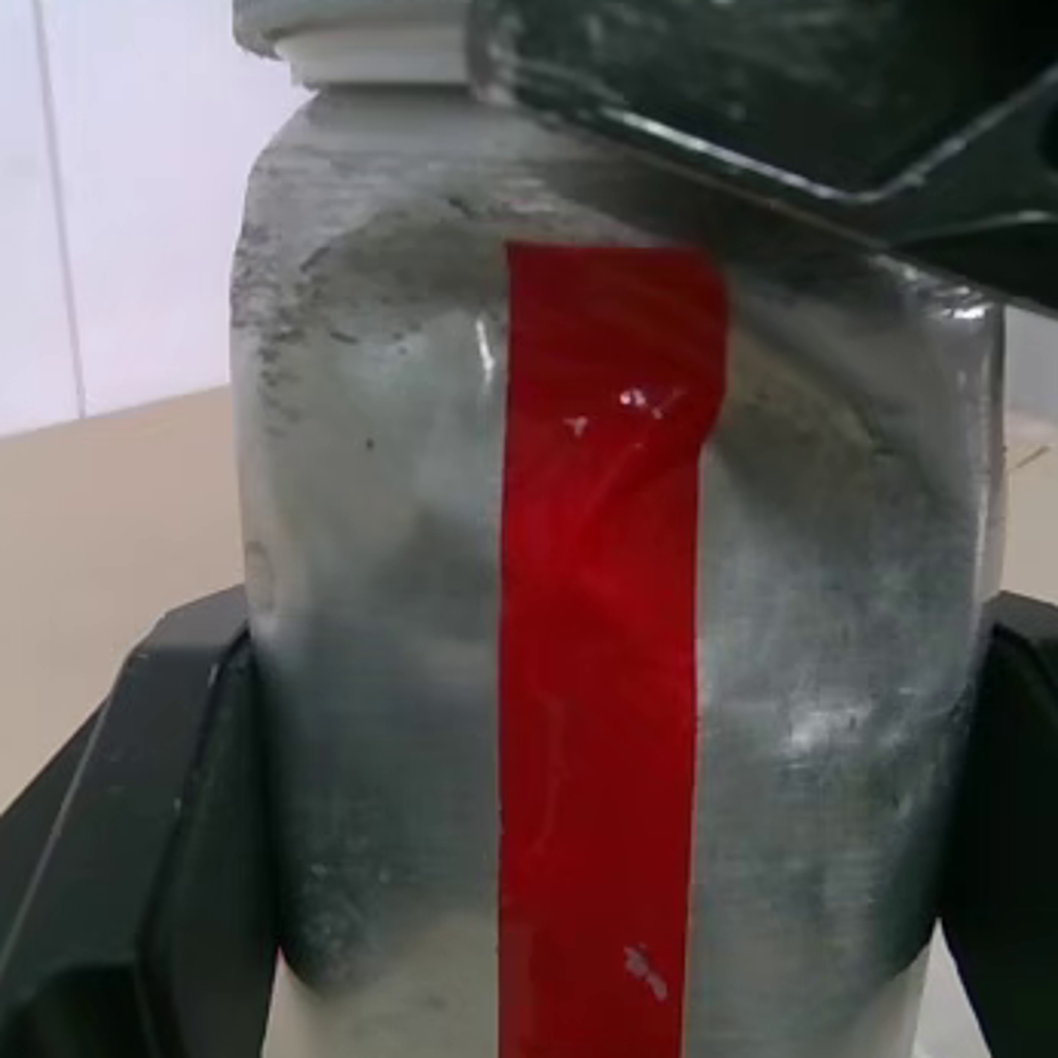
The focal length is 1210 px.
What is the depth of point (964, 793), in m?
0.08
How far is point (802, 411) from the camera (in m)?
0.07
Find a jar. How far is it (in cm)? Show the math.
Pixel: (600, 723)
Endpoints: (246, 536), (992, 536)
Size in the image = 992 - 246 = 746 px
Real size ~ 4.6 cm
Distance = focal length * real size / size in the image = 1210 * 4.6 / 746 = 7.5 cm
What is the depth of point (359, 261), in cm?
6.7
